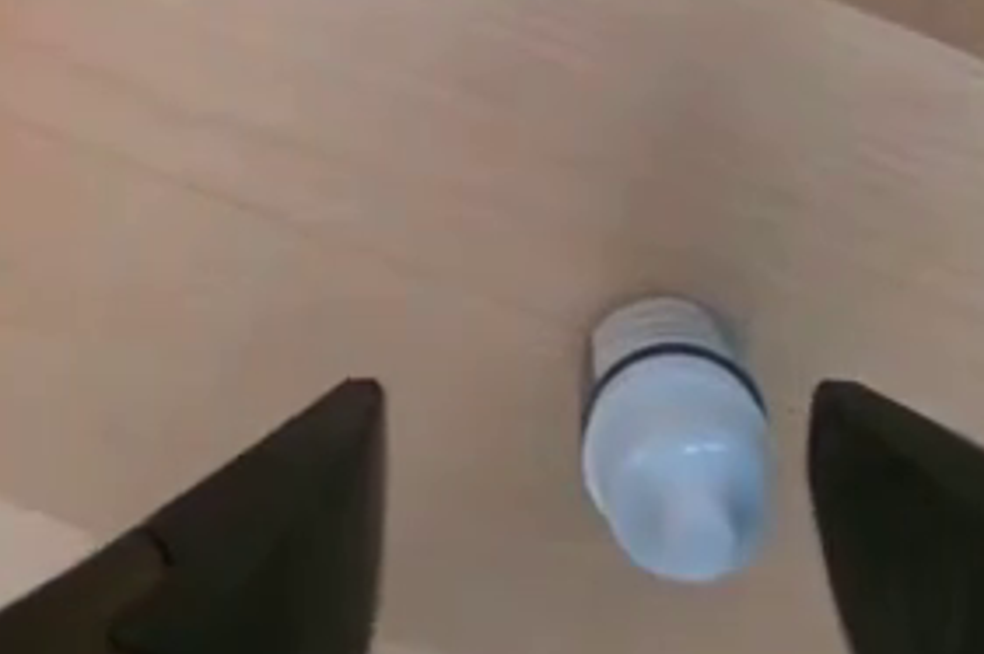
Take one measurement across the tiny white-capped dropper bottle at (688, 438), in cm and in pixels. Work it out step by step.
Real size ≈ 1.8 cm
Edges: (583, 438), (772, 438)
Size in the image = 772 − 583 = 189 px
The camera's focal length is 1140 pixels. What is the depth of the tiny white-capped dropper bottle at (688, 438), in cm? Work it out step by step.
Distance from the camera = focal length × real size ÷ size in the image = 1140 × 1.8 ÷ 189 = 10.9 cm
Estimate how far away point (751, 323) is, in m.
0.138
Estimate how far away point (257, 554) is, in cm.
6.9
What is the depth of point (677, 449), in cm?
10.1
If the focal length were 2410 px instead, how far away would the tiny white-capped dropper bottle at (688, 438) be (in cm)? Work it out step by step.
Distance from the camera = focal length × real size ÷ size in the image = 2410 × 1.8 ÷ 189 = 23.0 cm
